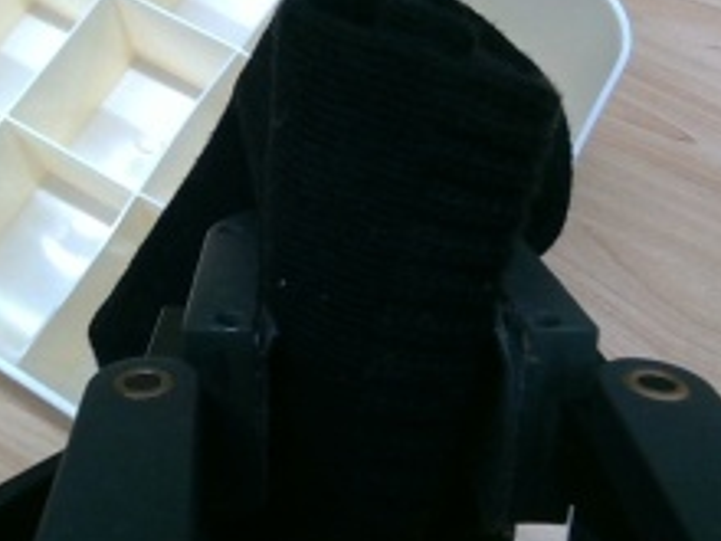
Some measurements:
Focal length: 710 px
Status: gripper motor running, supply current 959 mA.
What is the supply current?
959 mA.
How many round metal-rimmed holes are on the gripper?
Two.
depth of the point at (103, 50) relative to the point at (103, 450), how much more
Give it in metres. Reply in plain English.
Depth difference is 0.209 meters.
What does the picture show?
A dark gripper holds a black knitted item, possibly a sock, above a white compartmented tray on a light wooden surface.
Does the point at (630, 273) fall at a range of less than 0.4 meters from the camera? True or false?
true
